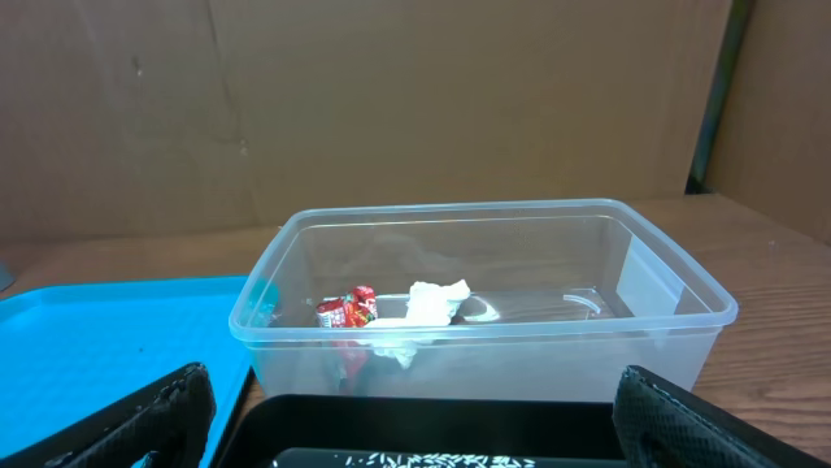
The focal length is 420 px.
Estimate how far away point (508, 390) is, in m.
0.268
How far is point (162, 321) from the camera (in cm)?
41.8
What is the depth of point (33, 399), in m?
0.341
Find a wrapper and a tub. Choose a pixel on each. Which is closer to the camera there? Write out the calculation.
Wrapper: pixel (348, 310), depth ≈ 38.5 cm
Tub: pixel (545, 325), depth ≈ 23.8 cm
Comparison: 23.8 < 38.5
Closer to the camera: tub
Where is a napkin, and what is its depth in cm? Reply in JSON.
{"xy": [435, 302], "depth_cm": 37.3}
